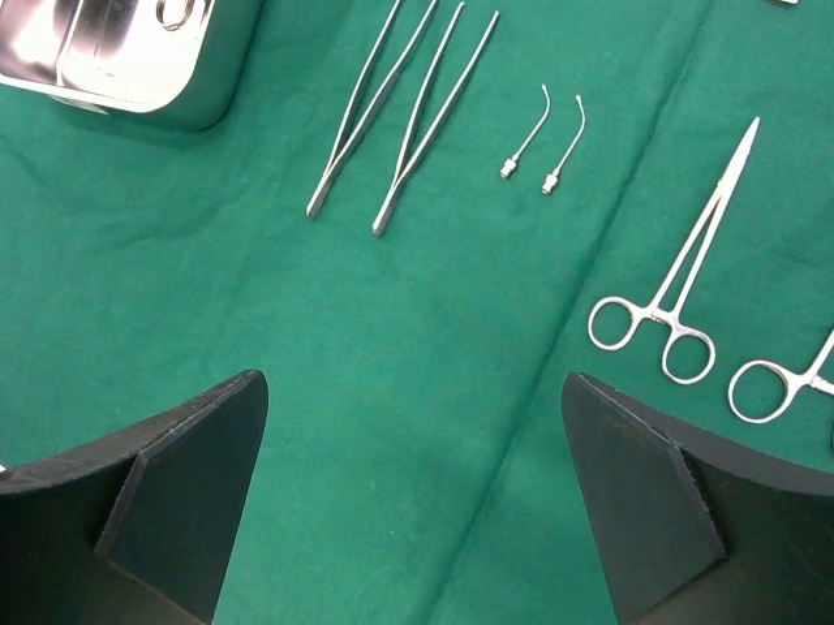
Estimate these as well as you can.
Euclidean distance to the cloth at x=415, y=498 from fingertips: 13.2 centimetres
side shift to align with the thin silver instrument at x=713, y=211: right 14.1 centimetres
